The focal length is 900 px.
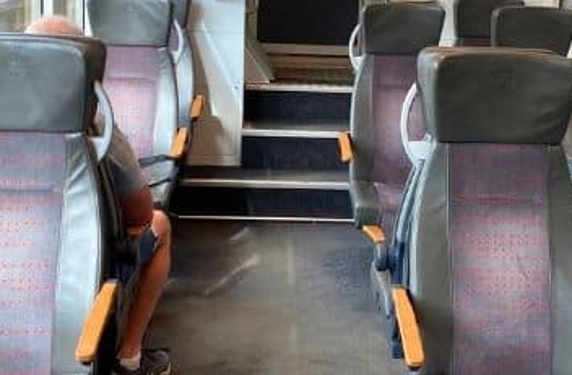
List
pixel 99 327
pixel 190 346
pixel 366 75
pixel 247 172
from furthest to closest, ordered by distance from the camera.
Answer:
pixel 247 172, pixel 366 75, pixel 190 346, pixel 99 327

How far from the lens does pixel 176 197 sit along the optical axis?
5.72m

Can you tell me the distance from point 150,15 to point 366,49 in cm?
128

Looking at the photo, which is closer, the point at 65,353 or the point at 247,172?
the point at 65,353

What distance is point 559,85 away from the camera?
2710 mm

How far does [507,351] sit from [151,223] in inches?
59.9

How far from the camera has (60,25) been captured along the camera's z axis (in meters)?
3.41

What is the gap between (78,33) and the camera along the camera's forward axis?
11.2 feet

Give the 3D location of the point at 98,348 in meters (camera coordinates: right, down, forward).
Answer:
(-0.53, 0.45, 2.63)

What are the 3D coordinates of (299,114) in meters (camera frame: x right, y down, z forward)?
(0.10, -0.52, 6.30)

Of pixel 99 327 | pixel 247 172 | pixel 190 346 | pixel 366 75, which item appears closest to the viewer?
pixel 99 327

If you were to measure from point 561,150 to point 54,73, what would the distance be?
1.56 meters

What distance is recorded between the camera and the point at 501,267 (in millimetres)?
2791

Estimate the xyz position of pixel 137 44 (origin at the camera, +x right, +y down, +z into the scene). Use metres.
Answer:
(-0.85, -0.82, 5.11)

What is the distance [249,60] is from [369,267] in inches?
82.8

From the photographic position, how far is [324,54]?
7.95 meters

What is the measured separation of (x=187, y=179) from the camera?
19.0ft

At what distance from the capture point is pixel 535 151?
9.17 feet

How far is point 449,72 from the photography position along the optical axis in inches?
106

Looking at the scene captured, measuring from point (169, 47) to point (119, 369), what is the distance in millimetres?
2354

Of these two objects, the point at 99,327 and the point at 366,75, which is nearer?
the point at 99,327

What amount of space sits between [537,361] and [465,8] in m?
3.20

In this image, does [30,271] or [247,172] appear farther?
[247,172]
